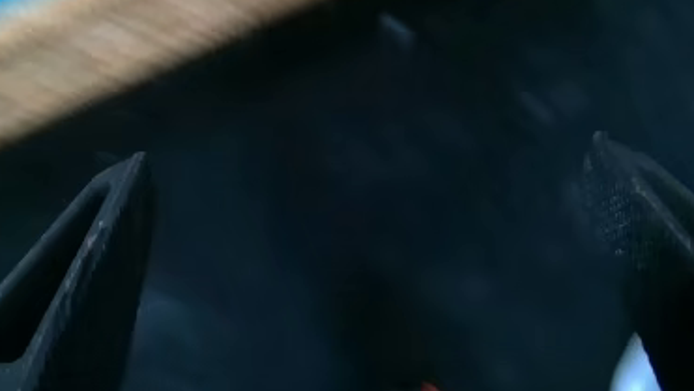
**Question:** Tell me the distance between the camera and the spot at pixel [247, 128].
A: 104 mm
B: 221 mm
C: 49 mm
D: 23 mm
**Answer:** B

**Question:** Tell me the distance between the camera and the spot at pixel [231, 58].
A: 325 mm
B: 222 mm
**Answer:** B

**Question:** Tell me the distance between the camera and the spot at pixel [221, 139].
A: 54 mm
B: 448 mm
C: 109 mm
D: 221 mm
**Answer:** D

**Question:** Tell me the distance between the camera and the spot at pixel [165, 10].
A: 183 mm
B: 282 mm
**Answer:** A

**Question:** Tell me the distance between the camera and the spot at pixel [498, 161].
A: 361 mm
B: 130 mm
C: 216 mm
**Answer:** C

**Question:** Tell me the distance between the camera and the spot at pixel [90, 47].
A: 184 mm
B: 96 mm
**Answer:** A

**Question:** Let me know the depth of the spot at pixel [249, 101].
A: 390 mm
B: 221 mm
**Answer:** B

**Question:** how far is the spot at pixel [247, 128] from the spot at pixel [90, 47] in real life
A: 61 mm
B: 38 mm
**Answer:** A

